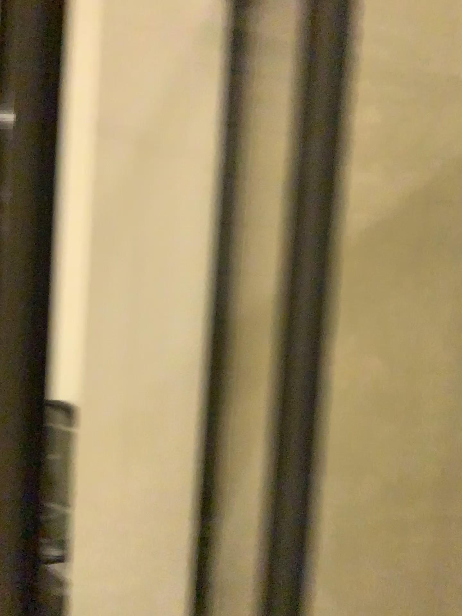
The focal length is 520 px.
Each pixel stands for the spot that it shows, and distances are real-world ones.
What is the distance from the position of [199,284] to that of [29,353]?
0.67 m

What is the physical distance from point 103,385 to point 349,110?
3.57 feet

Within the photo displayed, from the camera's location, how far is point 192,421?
135 cm

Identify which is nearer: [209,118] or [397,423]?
[397,423]

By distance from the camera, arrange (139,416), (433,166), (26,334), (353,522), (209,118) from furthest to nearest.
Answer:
(139,416) → (209,118) → (353,522) → (433,166) → (26,334)

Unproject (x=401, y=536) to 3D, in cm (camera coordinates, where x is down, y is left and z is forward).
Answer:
(41, -30, 92)

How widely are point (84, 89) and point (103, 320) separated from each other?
1285 mm

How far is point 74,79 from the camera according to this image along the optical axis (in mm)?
2293

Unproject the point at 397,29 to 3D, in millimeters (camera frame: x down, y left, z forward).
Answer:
(-416, -247, 773)

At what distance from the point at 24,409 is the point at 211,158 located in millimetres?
838

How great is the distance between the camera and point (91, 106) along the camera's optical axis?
2.26 m

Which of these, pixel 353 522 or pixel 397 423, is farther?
pixel 353 522

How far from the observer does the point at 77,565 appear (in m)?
1.62

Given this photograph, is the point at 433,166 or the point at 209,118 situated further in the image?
the point at 209,118

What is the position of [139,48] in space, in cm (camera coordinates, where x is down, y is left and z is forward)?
(-75, 27, 150)

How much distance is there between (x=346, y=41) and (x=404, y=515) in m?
0.77

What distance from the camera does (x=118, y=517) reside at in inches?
62.4

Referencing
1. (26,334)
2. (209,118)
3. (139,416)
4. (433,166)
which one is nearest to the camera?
(26,334)

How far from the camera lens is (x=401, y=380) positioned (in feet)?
2.72

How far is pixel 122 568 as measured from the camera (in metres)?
1.50

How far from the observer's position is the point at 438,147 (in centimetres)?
79

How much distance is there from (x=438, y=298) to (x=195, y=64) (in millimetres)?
962

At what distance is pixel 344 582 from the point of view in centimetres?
96
